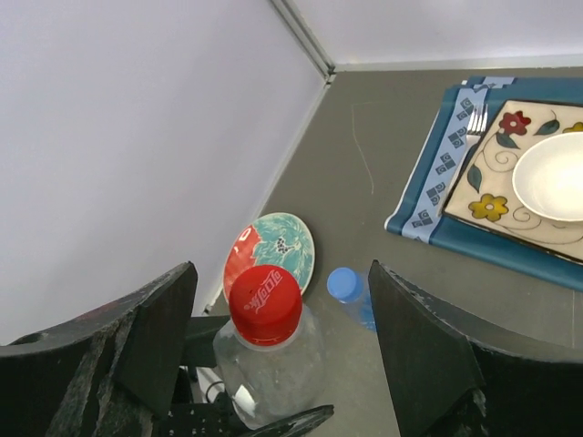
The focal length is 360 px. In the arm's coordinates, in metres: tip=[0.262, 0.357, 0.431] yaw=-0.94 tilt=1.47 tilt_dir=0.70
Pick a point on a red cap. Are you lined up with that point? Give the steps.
Red cap: at (266, 295)
Spot straight below the gripper: (282, 269)
Gap right in the image ≈ -0.005 m
Gap up in the image ≈ -0.012 m
Image right, in the arm's axes = (cos(yaw), sin(yaw)) = (cos(-0.94), sin(-0.94)) = (0.590, -0.808)
Image up, in the arm's axes = (-sin(yaw), cos(yaw)) = (0.808, 0.590)
Move = gap right · image right + gap up · image up = -0.005 · (0.590, -0.808) + (-0.012) · (0.808, 0.590) = (-0.013, -0.003) m
Target = tip + move = (0.262, 0.357) + (-0.013, -0.003) = (0.249, 0.354) m
Length of the move = √((-0.013)² + (-0.003)²) = 0.013 m
Lined up (within 0.02 m)? 0.013 < 0.02, so yes
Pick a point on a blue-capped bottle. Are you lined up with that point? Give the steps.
Blue-capped bottle: at (347, 284)
Spot straight below the gripper: (282, 269)
Gap right in the image ≈ -0.056 m (as if seen from straight overhead; perspective puts the point's pixel right of the landing spot)
Gap up in the image ≈ 0.073 m (as if seen from straight overhead; perspective puts the point's pixel below the landing spot)
Image right, in the arm's axes = (cos(yaw), sin(yaw)) = (cos(-0.94), sin(-0.94)) = (0.590, -0.808)
Image up, in the arm's axes = (-sin(yaw), cos(yaw)) = (0.808, 0.590)
Move = gap right · image right + gap up · image up = -0.056 · (0.590, -0.808) + 0.073 · (0.808, 0.590) = (0.026, 0.088) m
Target = tip + move = (0.262, 0.357) + (0.026, 0.088) = (0.288, 0.445) m
Length of the move = √(0.026² + 0.088²) = 0.092 m
Lined up (within 0.02 m)? 0.092 ≥ 0.02, so no
